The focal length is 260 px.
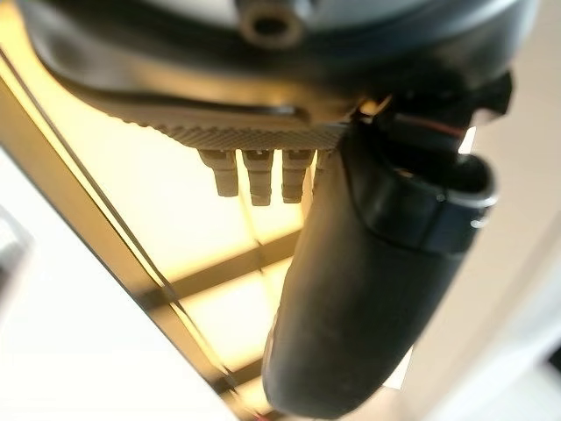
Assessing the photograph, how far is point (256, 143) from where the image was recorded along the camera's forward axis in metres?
0.08

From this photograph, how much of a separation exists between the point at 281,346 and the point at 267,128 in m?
0.06

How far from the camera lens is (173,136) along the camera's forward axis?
75 mm

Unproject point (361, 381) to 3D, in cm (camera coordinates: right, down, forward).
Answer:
(1.9, 4.5, 7.5)

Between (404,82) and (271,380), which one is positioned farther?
(271,380)

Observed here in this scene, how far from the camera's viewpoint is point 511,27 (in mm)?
43

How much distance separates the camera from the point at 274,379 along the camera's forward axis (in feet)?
0.29

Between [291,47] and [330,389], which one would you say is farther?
[330,389]

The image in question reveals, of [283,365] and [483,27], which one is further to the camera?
[283,365]

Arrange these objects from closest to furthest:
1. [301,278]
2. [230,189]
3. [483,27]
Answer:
[483,27], [301,278], [230,189]

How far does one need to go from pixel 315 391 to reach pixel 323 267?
0.146 ft

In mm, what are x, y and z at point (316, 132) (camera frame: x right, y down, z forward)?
(6, -24, 71)

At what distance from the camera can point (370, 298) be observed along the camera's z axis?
0.197 feet

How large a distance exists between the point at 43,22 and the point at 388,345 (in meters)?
0.09

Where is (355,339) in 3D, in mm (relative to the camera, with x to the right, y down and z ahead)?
(16, 29, 68)

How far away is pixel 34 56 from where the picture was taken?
48 mm

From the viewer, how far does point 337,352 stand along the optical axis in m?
0.07

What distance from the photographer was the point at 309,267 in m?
0.07

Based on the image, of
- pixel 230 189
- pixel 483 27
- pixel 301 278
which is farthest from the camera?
pixel 230 189

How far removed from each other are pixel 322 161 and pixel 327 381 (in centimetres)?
7.6

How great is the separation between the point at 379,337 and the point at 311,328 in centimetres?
1.7

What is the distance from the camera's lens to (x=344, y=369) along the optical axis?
0.07 metres
